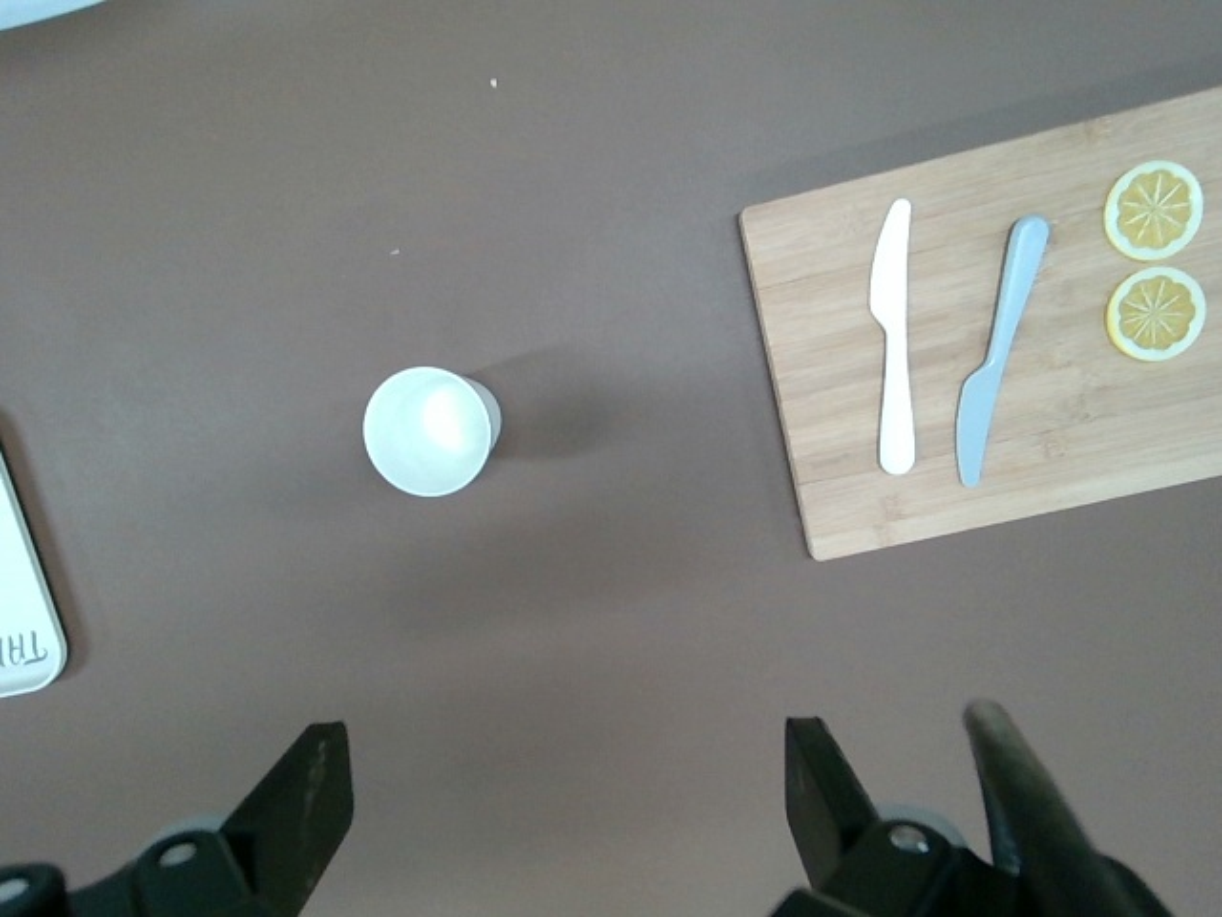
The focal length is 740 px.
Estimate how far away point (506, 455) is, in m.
0.511
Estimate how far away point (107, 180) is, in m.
0.497
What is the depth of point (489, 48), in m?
0.470
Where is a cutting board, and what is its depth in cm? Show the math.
Location: (940, 383)
Edge pixels: (978, 149), (1054, 508)
Apparent span = sqrt((1054 - 978)^2 + (508 - 149)^2) = 367 px
True span: about 23.5 cm
Depth = focal length * true span / apparent span = 740 * 23.5 / 367 = 47.4 cm
